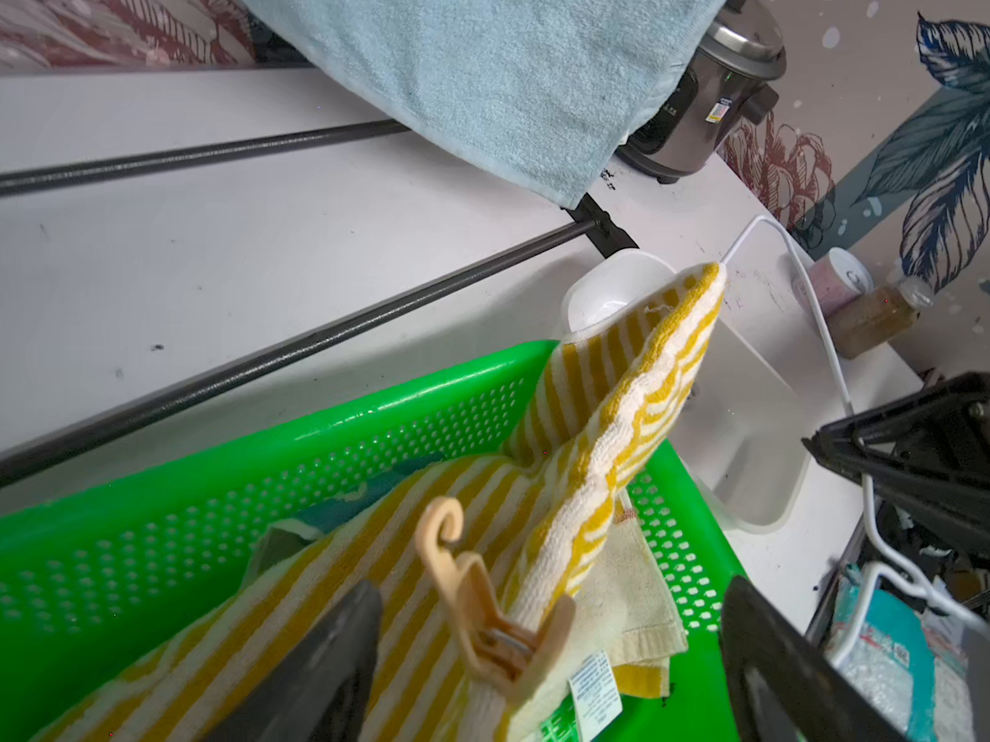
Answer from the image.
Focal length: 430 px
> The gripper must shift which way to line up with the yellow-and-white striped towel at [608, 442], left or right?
right
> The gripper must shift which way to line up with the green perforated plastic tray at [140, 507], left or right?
left
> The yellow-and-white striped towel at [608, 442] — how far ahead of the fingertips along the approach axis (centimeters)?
8.0 centimeters
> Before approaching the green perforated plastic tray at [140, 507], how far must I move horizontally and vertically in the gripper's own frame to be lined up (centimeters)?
16.5 centimeters to the left, 4.2 centimeters down
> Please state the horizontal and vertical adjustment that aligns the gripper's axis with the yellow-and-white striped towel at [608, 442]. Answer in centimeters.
2.4 centimeters to the right, 2.3 centimeters down
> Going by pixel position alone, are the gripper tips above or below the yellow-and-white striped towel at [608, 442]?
below
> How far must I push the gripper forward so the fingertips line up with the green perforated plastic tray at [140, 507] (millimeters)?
65 millimeters
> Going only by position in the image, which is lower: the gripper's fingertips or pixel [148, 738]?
pixel [148, 738]
